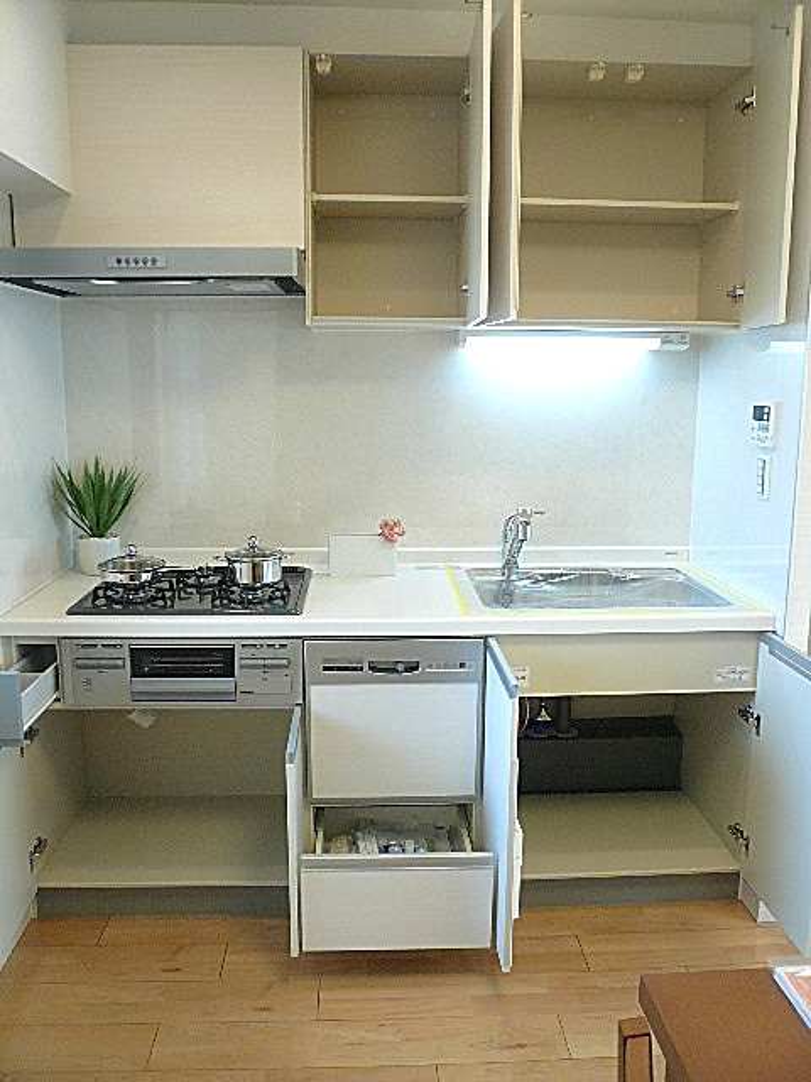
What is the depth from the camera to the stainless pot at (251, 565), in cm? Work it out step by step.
Edge pixels: (224, 555), (284, 555)
Actual size parallel to the image plane: about 16.3 cm
Apparent size = 284 - 224 = 60 px
Focal length: about 870 px
Depth = focal length * actual size / apparent size = 870 * 16.3 / 60 = 236.3 cm
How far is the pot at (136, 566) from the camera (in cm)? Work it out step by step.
Edge pixels: (105, 584), (153, 556)
Actual size parallel to the image plane: about 15.0 cm
Apparent size = sqrt((153 - 105)^2 + (584 - 556)^2) = 56 px
Depth = focal length * actual size / apparent size = 870 * 15.0 / 56 = 233.0 cm
